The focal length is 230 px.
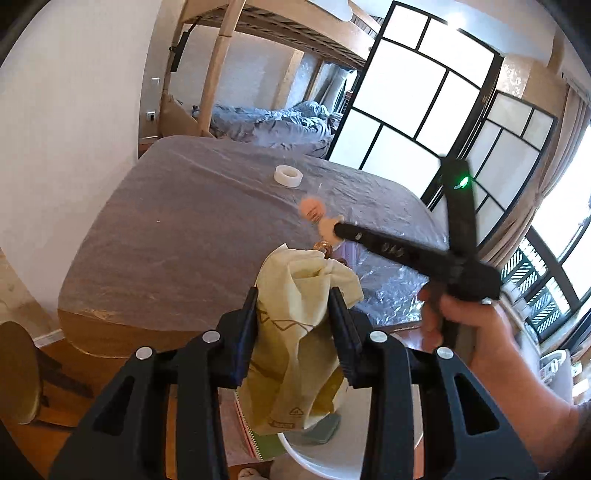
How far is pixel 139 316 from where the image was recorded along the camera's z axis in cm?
15.4

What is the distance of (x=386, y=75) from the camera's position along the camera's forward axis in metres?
0.98

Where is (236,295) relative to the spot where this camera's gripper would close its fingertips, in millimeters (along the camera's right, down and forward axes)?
(-53, 16, 77)

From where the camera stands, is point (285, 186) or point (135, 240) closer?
point (135, 240)

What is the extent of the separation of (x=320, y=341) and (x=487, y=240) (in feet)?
5.70

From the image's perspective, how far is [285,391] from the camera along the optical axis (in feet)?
0.29

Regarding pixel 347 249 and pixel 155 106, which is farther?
pixel 155 106

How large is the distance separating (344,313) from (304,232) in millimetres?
216

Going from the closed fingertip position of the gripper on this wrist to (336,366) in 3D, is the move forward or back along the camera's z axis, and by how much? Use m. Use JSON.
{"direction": "back", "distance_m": 0.032}

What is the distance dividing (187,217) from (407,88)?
4.440 ft

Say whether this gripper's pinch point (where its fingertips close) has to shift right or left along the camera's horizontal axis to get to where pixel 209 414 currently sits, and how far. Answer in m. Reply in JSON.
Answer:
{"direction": "left", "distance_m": 0.022}

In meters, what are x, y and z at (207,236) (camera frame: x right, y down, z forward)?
(-0.098, -0.007, 0.247)

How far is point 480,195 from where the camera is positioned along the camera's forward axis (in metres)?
1.26

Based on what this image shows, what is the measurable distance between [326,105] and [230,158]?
3.17 m

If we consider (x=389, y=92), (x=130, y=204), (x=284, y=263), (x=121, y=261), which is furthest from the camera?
(x=389, y=92)

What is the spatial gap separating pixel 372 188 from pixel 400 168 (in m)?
0.92

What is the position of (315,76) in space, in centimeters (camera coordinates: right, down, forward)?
(31.4, -231.2, 254.3)

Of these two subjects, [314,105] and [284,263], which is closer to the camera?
[284,263]

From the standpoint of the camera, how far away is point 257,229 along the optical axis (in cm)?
28.2

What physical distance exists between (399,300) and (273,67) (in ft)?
10.12

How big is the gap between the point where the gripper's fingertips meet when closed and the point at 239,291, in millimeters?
96

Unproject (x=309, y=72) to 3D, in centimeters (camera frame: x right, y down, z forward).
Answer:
(22.4, -234.3, 248.9)

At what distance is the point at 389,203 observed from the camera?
1.580 ft

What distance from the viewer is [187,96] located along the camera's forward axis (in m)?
1.95

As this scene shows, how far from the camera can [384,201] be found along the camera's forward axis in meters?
0.48

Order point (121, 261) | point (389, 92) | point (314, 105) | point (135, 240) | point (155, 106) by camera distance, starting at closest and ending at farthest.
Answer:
point (121, 261) < point (135, 240) < point (389, 92) < point (155, 106) < point (314, 105)

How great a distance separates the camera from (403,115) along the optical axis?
3.463 feet
